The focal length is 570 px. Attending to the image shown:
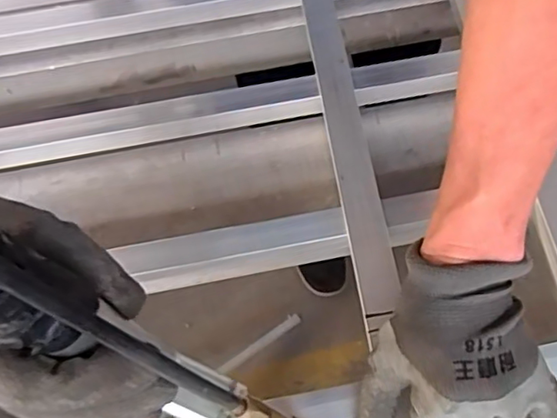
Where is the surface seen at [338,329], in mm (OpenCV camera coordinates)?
(126, 243, 1164)

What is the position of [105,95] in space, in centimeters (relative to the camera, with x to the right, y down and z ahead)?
(-17.8, -12.0, 63.3)

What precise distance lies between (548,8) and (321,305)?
0.95m

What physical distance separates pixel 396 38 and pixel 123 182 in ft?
1.07

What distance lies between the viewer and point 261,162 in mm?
535

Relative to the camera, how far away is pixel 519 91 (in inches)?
11.56

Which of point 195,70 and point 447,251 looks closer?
point 447,251

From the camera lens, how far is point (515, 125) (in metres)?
0.30

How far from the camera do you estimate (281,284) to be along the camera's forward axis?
3.907ft

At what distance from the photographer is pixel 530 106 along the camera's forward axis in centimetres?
29.7

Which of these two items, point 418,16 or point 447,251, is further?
point 418,16

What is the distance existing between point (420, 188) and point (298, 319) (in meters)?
0.70

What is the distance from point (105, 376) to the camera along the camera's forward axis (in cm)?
28.5

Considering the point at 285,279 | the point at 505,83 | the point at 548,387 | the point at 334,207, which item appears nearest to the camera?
the point at 505,83

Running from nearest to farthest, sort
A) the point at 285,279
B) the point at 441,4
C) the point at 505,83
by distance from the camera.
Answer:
the point at 505,83 < the point at 441,4 < the point at 285,279

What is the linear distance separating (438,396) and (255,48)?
429mm

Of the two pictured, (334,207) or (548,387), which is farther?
(334,207)

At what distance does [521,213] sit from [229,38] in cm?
39.8

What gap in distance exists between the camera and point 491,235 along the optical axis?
0.33 m

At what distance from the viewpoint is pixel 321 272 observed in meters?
1.18

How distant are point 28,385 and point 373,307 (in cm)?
22.8

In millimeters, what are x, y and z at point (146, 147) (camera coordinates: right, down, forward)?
(-119, -58, 557)

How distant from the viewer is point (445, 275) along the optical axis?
33.3 centimetres
